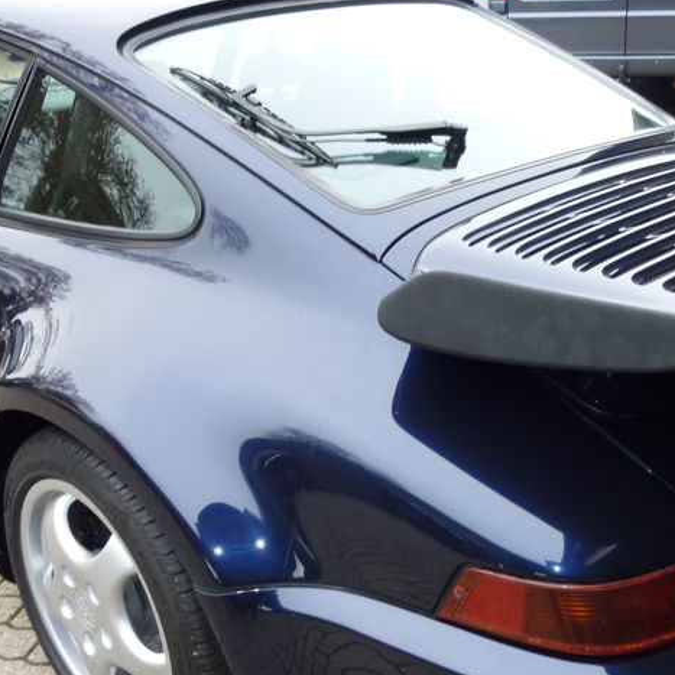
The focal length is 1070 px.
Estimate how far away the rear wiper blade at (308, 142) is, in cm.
185.4
